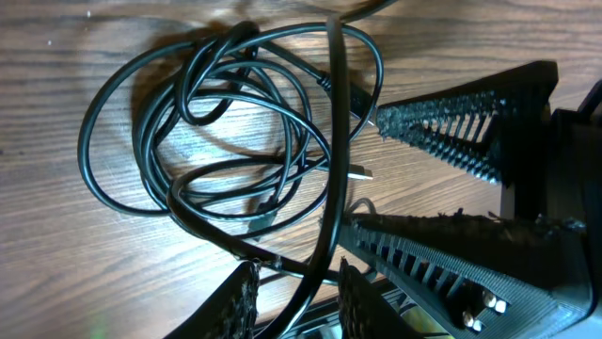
(1) What is the true 3D distance from the spot at pixel (101,26) to the spot at pixel (460,143)? Give it in cm. A rough figure will do. Just the number.
Solution: 18
(2) Depth ordering question: the spot at pixel (101,26) in front of the spot at pixel (60,174) relative to the camera?
Solution: Yep.
(3) is the camera less than 7.8 centimeters away from the spot at pixel (13,219)
Solution: Nope.
(4) The spot at pixel (182,249) — depth? Give it in cm. A rough figure will do. Just the number.
Solution: 23
